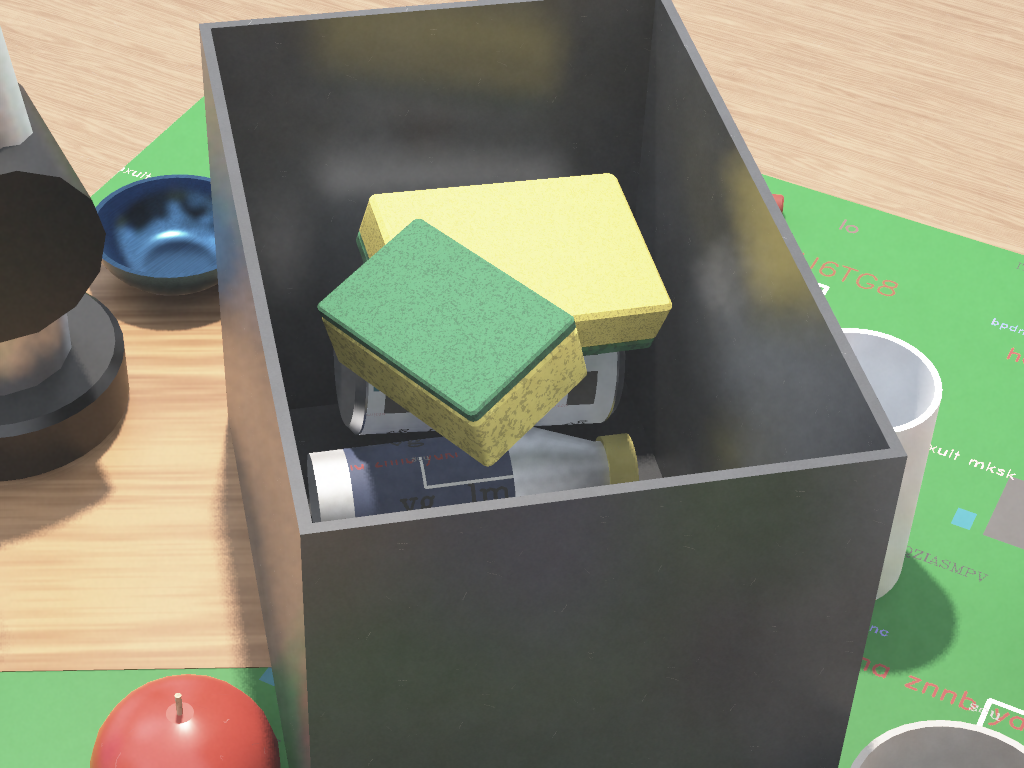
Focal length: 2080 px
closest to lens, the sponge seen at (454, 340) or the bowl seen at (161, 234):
sponge
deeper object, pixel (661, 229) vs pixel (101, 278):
pixel (101, 278)
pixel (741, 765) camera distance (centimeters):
77.6
